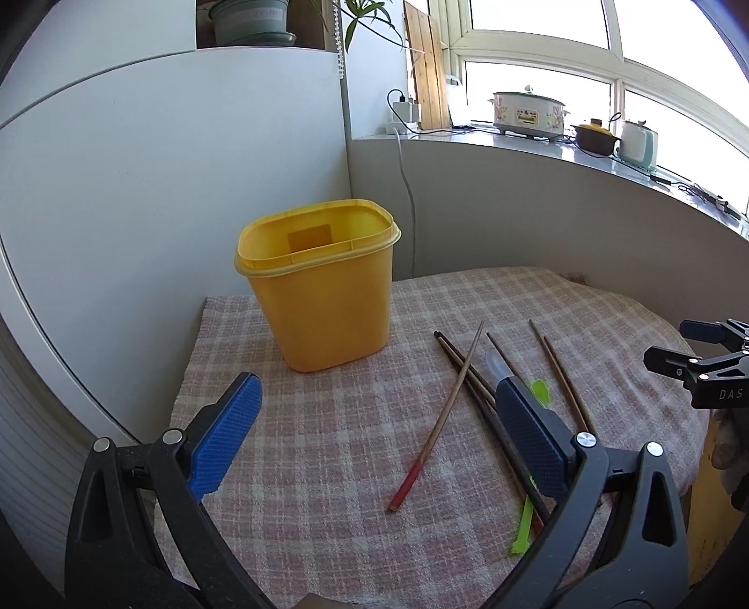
- The yellow plastic container at (x=316, y=265) — how wide is it in reality (centimeters)? No need to be exact. Write numbers in words.
- twelve centimetres
- I need the length of the yellow plastic container at (x=316, y=265). Report lengths in centimeters. No need to be exact. Write numbers in words.
- seventeen centimetres
